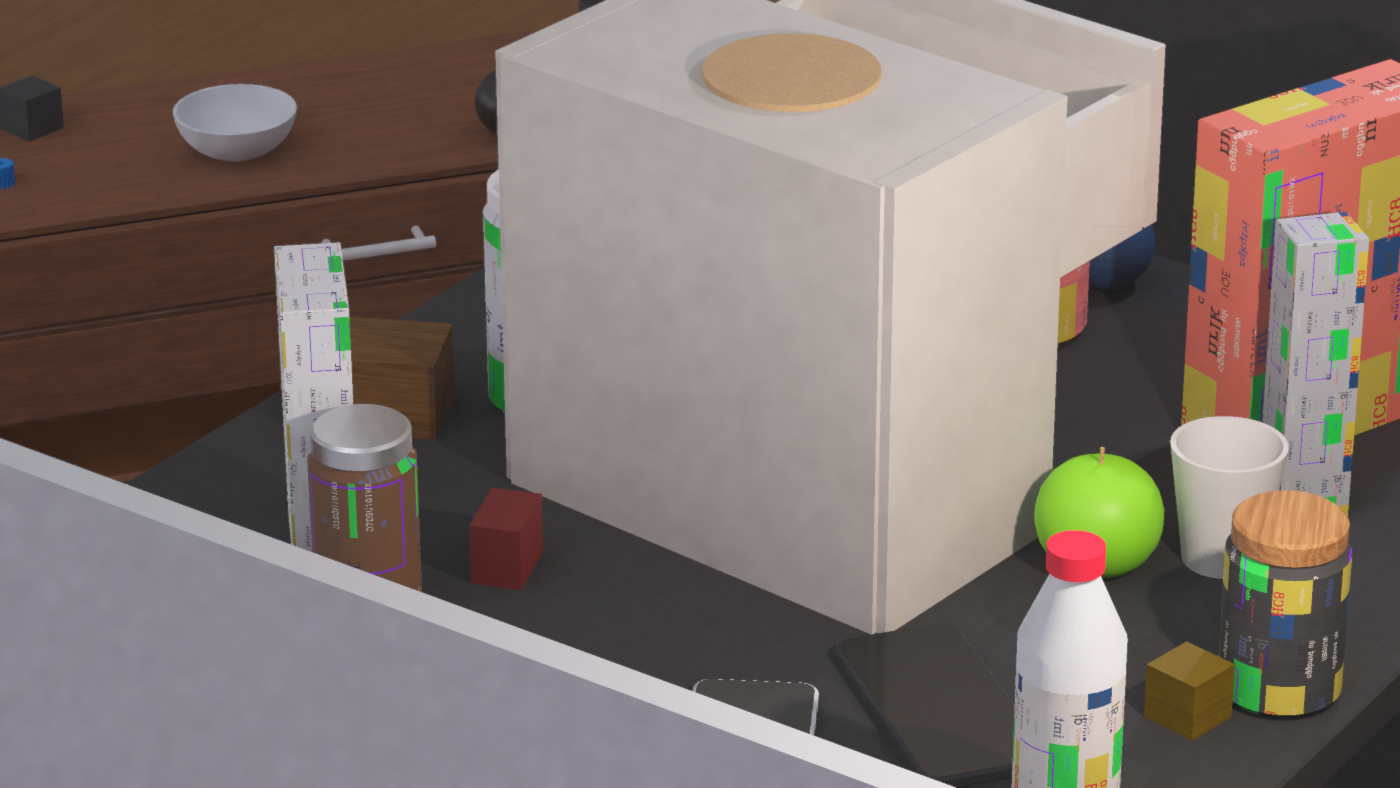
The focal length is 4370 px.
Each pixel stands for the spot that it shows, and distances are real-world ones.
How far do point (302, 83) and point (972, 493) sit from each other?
1.88 meters

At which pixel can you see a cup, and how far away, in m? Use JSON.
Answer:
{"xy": [1220, 481], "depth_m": 2.487}

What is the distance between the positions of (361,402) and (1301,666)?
629mm

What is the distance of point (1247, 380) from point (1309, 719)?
0.28m

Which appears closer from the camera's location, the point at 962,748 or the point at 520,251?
the point at 962,748

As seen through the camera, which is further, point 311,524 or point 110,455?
point 110,455

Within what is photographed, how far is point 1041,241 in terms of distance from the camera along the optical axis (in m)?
2.47

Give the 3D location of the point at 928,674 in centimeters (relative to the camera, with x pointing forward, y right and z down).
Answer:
(241.9, 12.6, 15.5)

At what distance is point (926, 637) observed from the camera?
2454 mm

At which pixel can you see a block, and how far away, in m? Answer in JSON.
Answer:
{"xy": [506, 538], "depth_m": 2.503}

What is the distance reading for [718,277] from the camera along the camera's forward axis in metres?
2.45

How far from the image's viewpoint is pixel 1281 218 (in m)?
2.56

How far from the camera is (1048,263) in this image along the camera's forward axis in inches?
97.84

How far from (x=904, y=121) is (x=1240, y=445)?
298 millimetres

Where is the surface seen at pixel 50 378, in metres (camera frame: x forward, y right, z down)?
(4.037, -0.600, -0.014)

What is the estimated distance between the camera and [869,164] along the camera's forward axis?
93.24 inches

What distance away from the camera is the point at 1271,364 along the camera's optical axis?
2.56 meters

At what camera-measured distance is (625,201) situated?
247.4 cm
